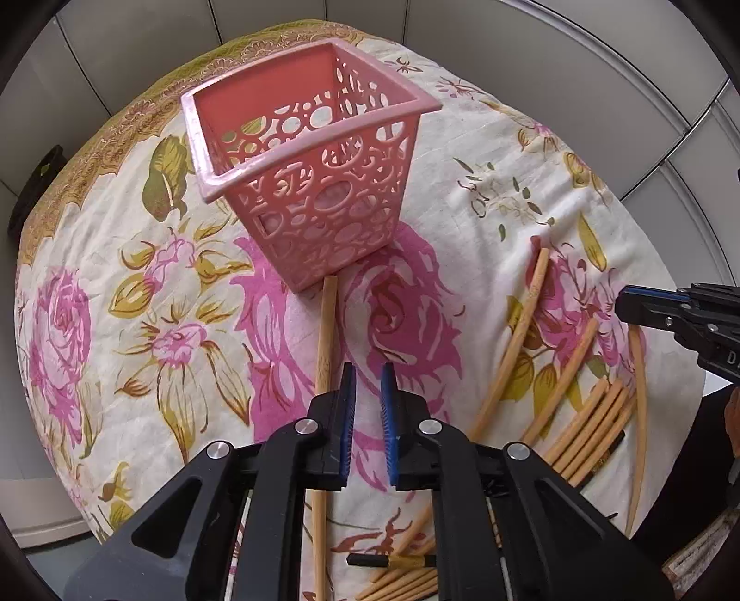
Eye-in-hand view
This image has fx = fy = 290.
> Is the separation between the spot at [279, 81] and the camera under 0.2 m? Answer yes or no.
Yes.
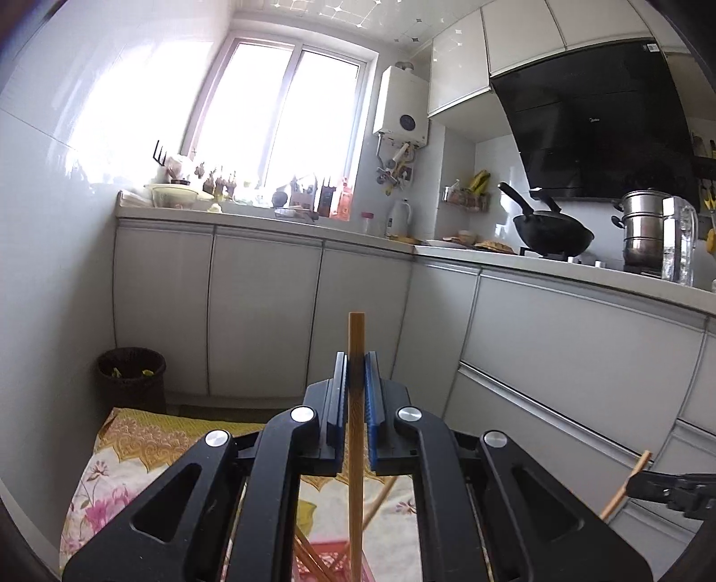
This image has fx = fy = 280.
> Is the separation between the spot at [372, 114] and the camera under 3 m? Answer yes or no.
Yes.
